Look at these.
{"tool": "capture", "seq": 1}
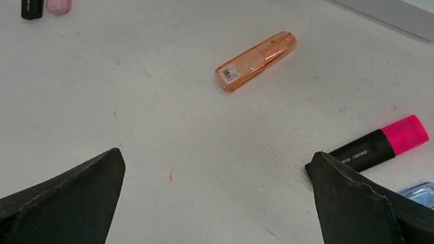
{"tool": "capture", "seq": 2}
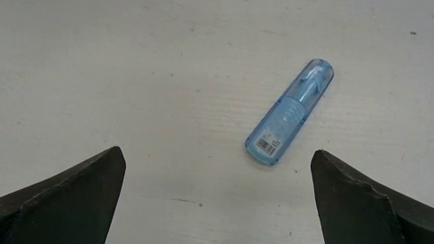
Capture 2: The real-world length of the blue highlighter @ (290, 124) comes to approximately 0.09 meters.
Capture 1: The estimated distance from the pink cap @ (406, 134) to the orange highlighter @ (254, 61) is 0.15 meters.
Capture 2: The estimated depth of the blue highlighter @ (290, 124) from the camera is 0.24 meters.
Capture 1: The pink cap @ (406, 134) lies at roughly 0.30 meters from the camera.
